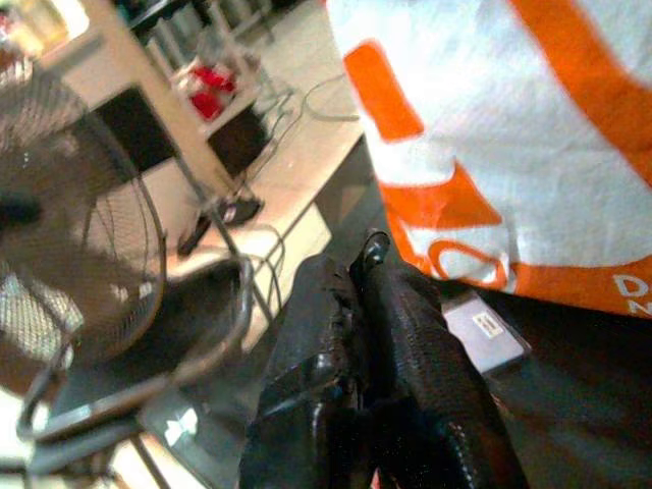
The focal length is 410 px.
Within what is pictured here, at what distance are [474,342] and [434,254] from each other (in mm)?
64

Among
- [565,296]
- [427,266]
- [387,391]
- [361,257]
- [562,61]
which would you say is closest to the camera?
[387,391]

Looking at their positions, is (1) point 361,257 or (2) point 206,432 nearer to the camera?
(1) point 361,257

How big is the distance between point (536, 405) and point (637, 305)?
7.6cm

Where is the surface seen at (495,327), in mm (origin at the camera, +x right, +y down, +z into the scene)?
(110, 57, 267)

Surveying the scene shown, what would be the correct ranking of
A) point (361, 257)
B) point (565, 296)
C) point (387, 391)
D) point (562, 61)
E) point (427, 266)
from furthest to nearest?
1. point (427, 266)
2. point (565, 296)
3. point (562, 61)
4. point (361, 257)
5. point (387, 391)

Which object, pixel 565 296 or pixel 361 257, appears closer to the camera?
pixel 361 257

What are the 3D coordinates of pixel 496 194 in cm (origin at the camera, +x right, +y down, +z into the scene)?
(9.0, -2.4, 21.8)

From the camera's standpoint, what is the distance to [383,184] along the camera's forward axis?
0.290 m

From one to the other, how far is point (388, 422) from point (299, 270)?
34 mm

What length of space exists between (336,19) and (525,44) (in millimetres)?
111

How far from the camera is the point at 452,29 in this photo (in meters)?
0.178

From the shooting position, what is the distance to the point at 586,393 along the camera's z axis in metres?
0.225

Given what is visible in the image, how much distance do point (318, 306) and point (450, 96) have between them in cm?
16.3

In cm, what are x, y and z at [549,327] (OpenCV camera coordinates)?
(13.9, 5.5, 25.5)

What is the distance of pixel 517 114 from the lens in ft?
0.587

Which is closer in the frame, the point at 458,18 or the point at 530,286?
the point at 458,18

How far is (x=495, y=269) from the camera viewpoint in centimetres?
25.9

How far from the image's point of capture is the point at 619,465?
0.655ft

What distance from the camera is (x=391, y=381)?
62mm

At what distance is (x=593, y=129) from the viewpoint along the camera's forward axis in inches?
6.38

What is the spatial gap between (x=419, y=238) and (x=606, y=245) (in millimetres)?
119

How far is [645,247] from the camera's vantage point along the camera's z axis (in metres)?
0.187
